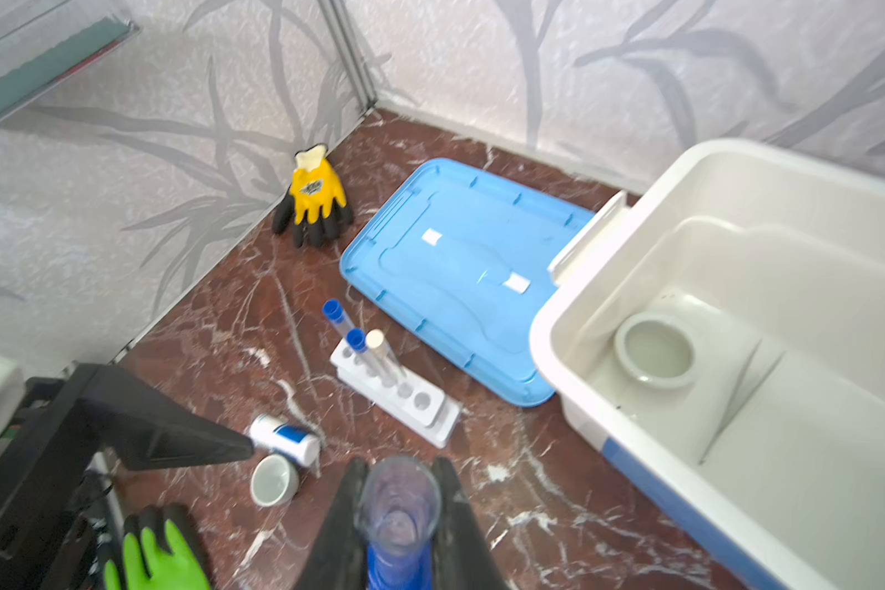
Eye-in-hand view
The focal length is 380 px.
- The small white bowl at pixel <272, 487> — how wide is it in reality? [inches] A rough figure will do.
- Close to 2 inches.
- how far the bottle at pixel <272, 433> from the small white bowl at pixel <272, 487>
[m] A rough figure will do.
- Roughly 0.05 metres in a straight line.
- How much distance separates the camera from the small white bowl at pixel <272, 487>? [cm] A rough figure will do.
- Its depth is about 41 centimetres.
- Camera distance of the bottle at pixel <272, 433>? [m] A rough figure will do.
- The camera is 0.43 metres from the bottle at pixel <272, 433>.
